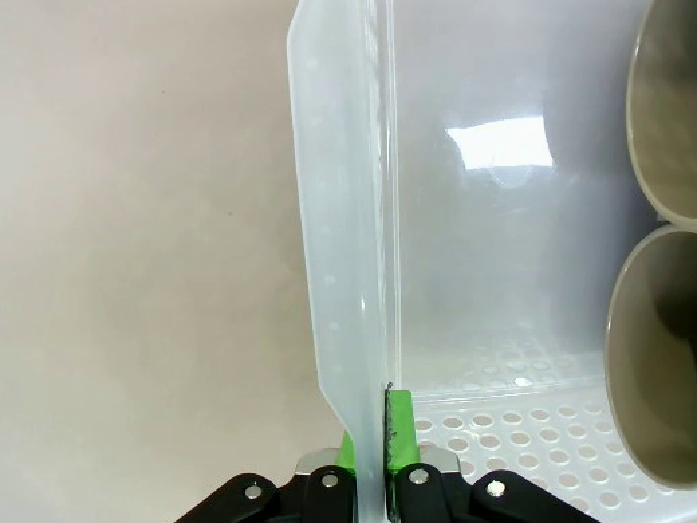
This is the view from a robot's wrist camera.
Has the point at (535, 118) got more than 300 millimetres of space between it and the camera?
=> No.
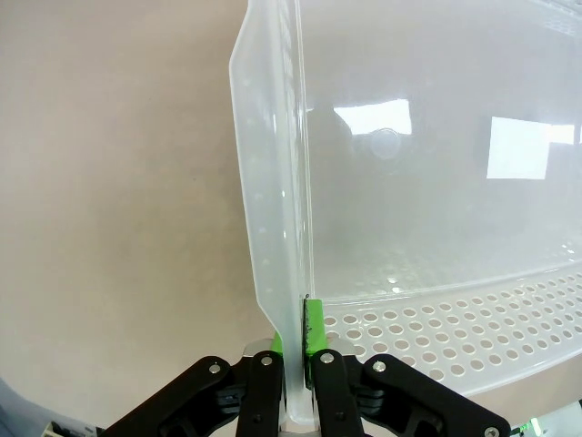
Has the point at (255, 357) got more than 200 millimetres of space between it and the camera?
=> No.
